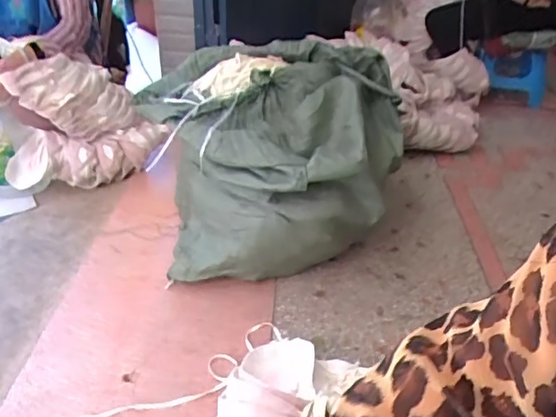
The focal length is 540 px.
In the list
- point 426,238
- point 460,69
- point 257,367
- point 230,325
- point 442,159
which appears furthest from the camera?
point 460,69

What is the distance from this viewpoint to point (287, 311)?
4.194 ft

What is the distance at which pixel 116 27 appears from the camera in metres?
2.033

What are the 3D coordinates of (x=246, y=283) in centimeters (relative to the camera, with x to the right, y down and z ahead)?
(-8.0, 18.9, 135.1)

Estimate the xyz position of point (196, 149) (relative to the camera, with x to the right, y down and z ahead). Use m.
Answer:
(-0.198, -0.142, 1.294)

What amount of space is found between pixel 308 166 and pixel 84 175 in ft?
2.864

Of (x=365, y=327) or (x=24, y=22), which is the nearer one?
(x=365, y=327)

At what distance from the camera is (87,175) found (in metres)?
1.708

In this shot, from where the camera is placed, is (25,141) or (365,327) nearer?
(365,327)

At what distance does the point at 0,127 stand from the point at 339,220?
1048mm

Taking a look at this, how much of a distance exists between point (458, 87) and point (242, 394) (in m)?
1.773

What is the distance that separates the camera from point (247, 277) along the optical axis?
135.5cm

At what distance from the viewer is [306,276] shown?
1.384 m

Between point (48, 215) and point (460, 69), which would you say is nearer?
point (48, 215)

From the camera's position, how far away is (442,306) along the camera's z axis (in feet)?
4.241

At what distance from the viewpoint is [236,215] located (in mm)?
1281

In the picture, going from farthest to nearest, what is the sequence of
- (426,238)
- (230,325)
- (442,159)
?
(442,159) > (426,238) > (230,325)

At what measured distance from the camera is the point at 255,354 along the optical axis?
1.071 meters

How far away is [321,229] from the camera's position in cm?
127.3

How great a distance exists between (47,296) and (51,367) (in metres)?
0.276

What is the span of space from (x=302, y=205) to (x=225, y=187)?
0.627ft

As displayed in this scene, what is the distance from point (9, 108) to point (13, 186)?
260 millimetres

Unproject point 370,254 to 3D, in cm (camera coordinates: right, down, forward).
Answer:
(25.6, 12.8, 147.9)
